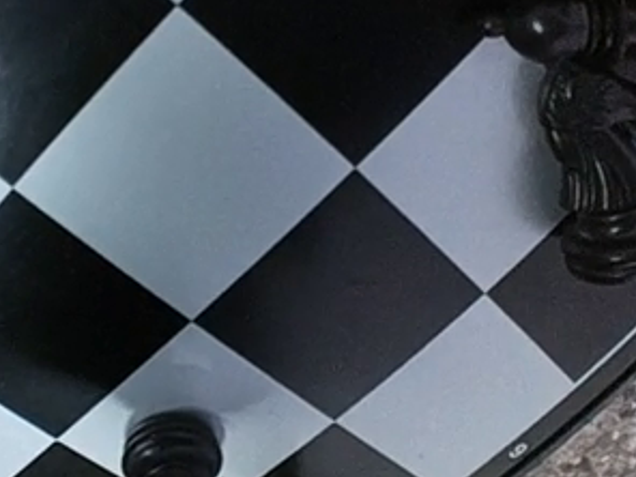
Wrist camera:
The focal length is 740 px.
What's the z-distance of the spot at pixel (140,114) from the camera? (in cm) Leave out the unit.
8.7
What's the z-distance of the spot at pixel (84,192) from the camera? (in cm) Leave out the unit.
9.0
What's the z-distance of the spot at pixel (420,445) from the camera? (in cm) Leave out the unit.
12.6
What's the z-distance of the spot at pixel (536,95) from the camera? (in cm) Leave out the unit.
9.8
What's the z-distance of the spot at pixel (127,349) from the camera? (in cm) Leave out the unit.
10.3
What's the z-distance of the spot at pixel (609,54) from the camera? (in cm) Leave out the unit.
8.7
